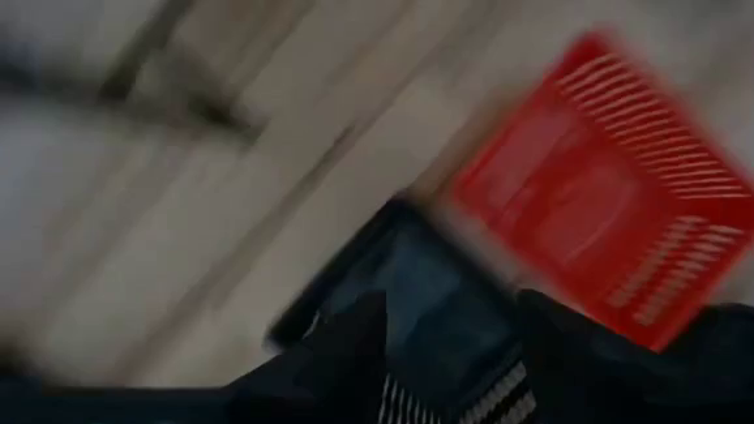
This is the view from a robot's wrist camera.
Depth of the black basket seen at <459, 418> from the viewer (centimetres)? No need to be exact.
30 cm
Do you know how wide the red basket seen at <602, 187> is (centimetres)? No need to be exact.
15 cm
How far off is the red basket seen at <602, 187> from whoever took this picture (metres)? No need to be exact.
0.28 m
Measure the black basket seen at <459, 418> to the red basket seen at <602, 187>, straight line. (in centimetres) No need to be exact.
19 cm
